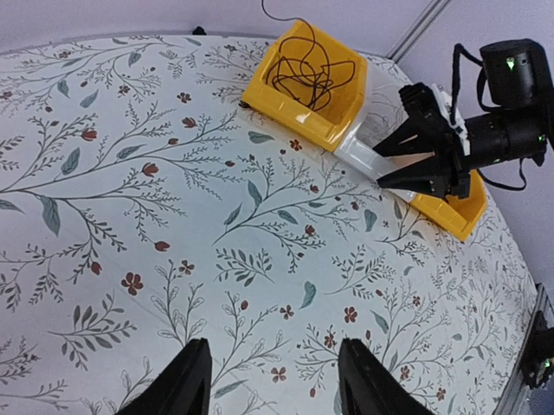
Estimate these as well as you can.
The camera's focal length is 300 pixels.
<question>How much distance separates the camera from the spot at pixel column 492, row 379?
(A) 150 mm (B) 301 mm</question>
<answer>B</answer>
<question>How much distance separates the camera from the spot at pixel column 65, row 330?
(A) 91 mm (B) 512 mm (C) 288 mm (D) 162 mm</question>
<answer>D</answer>
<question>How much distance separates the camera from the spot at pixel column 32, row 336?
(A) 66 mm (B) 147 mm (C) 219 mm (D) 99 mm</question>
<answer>B</answer>
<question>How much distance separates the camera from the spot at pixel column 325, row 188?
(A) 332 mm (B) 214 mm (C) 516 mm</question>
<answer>A</answer>
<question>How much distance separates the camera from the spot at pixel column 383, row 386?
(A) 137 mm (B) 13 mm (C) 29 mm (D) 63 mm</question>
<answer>D</answer>
